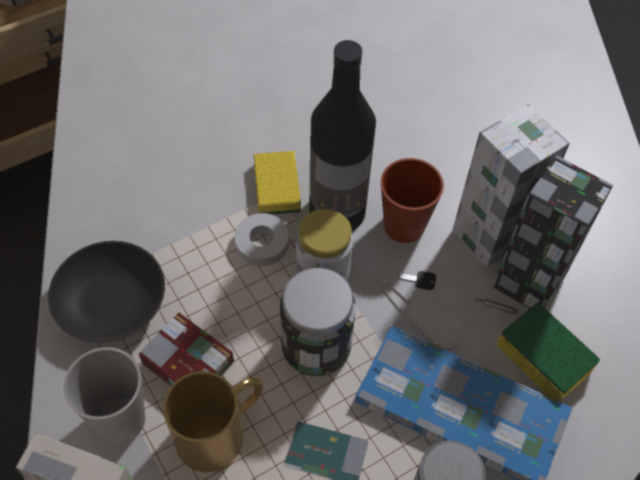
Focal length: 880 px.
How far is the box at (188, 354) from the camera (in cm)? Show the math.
Actual size ~ 7.4 cm
Edges: (167, 382), (206, 332)
Size in pixels = sqrt((206 - 167)**2 + (382 - 332)**2) = 63 px
Distance = focal length * actual size / size in pixels = 880 * 7.4 / 63 = 103.4 cm
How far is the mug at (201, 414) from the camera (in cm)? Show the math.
Actual size ~ 8.7 cm
Edges: (164, 401), (241, 429)
Size in pixels = sqrt((241 - 164)**2 + (429 - 401)**2) = 82 px
Distance = focal length * actual size / size in pixels = 880 * 8.7 / 82 = 93.4 cm
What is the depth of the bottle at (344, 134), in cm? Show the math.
Actual size ~ 7.3 cm
Edges: (310, 131), (374, 138)
Size in pixels = sqrt((374 - 310)**2 + (138 - 131)**2) = 64 px
Distance = focal length * actual size / size in pixels = 880 * 7.3 / 64 = 100.4 cm
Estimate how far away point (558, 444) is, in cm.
98.8
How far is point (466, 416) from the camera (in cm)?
100.3
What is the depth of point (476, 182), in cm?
104.5
